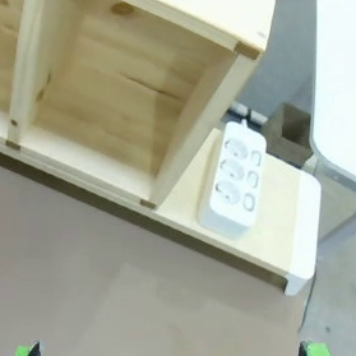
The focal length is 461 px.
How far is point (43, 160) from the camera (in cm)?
57.0
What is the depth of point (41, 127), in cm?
57.9
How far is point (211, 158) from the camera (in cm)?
67.5
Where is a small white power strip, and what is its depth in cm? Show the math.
Position in the image: (233, 178)
Opposite edges: (210, 171), (259, 186)
Span in pixels = sqrt((259 - 210)^2 + (186 - 171)^2) = 51 px
Actual span ≈ 7.3 cm
Depth = focal length * actual span / span in pixels = 461 * 7.3 / 51 = 66.0 cm
